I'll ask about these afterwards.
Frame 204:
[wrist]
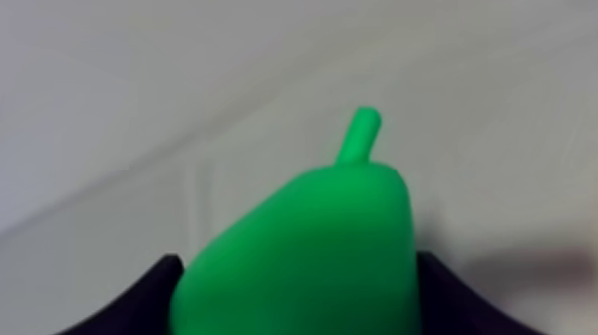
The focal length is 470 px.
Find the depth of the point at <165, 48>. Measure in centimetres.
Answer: 41.1
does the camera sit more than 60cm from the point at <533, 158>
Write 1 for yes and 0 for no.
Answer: 0
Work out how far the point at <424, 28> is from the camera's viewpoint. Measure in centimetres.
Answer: 44.2
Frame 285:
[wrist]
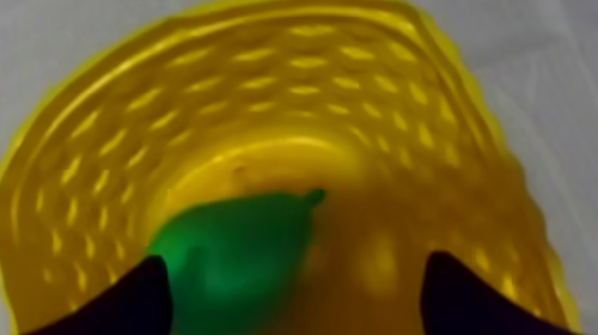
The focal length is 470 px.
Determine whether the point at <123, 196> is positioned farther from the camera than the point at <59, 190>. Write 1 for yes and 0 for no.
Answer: 1
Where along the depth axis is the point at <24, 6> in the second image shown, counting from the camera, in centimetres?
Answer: 29.2
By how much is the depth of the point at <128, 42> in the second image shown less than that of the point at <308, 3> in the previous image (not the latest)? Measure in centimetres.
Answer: 23.9
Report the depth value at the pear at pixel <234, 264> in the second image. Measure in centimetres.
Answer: 17.3
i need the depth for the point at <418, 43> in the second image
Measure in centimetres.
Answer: 17.0
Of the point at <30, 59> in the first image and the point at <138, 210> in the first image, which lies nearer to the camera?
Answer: point at <30, 59> in the first image
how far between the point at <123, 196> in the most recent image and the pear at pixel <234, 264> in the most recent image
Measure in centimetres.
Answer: 8.0
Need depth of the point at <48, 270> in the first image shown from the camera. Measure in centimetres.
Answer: 53.3
